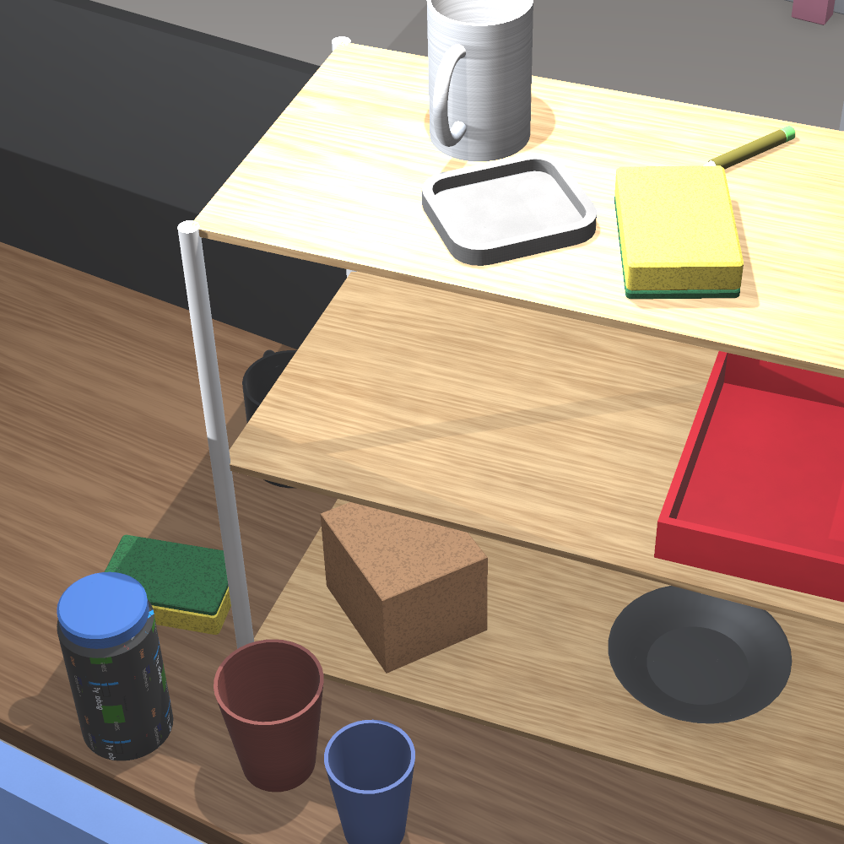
From the camera's point of view, is the sponge at pixel (677, 233) or the cup at pixel (371, 768) farther away?
the cup
i need the depth for the mug at pixel (479, 77)
117 centimeters
Camera-to-point (408, 643) range?
142 centimeters
Could you estimate how far point (809, 122) is from the camera?
348 centimeters
